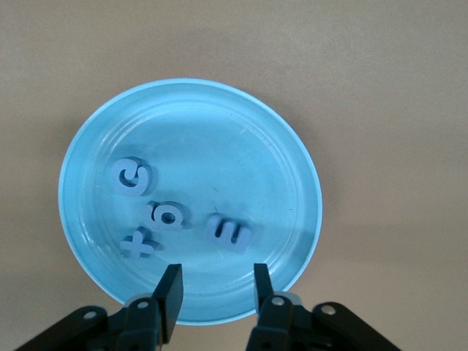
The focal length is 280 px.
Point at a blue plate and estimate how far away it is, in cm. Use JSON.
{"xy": [228, 172], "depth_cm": 22.3}
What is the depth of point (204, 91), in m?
0.194
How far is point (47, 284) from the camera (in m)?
0.260
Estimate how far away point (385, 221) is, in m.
0.233
